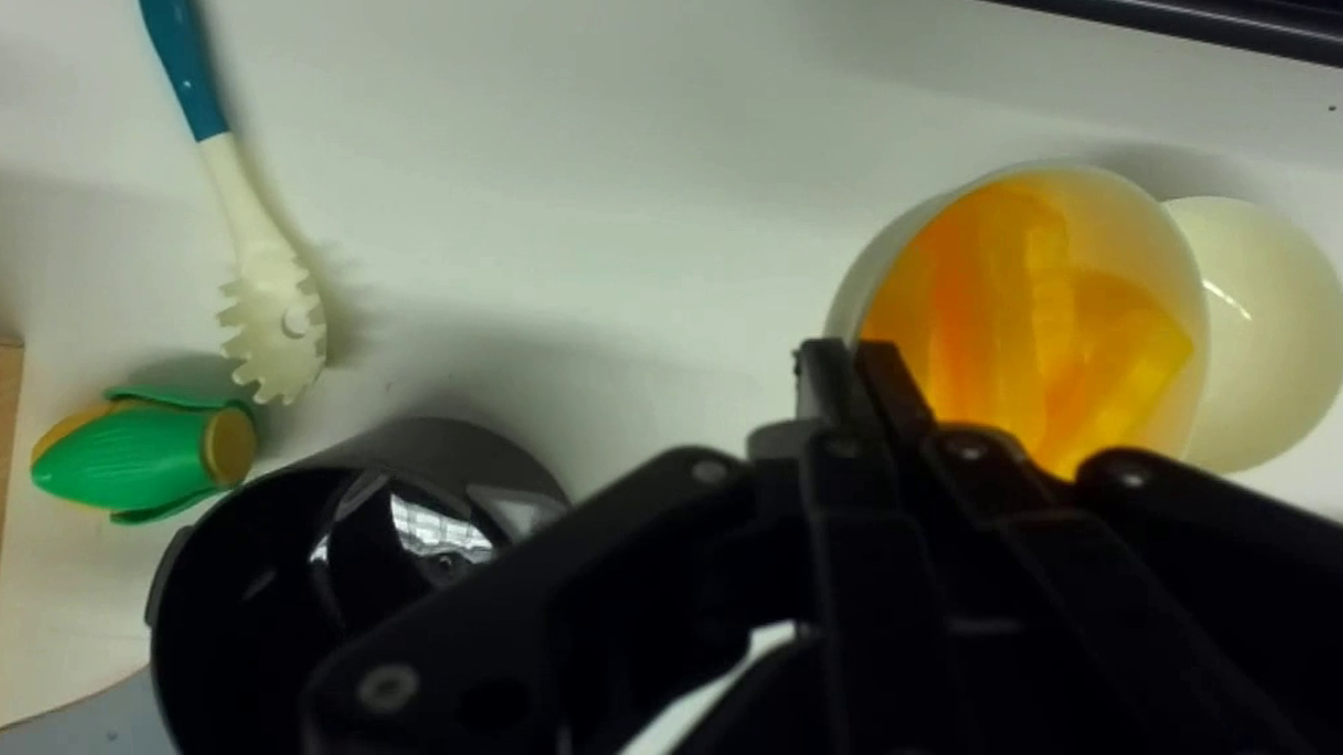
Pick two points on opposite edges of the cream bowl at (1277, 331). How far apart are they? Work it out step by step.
Physical size: about 7.5 cm
Opposite edges: (1254, 204), (1269, 460)
Apparent size = sqrt((1269 - 1254)^2 + (460 - 204)^2) = 256 px
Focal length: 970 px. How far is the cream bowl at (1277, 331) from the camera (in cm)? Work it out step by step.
Depth = focal length * physical size / apparent size = 970 * 7.5 / 256 = 28.4 cm
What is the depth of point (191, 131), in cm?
34.5
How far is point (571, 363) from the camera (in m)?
0.336
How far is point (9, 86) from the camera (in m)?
0.352
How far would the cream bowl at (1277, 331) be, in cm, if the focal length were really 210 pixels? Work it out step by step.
Depth = focal length * physical size / apparent size = 210 * 7.5 / 256 = 6.2 cm
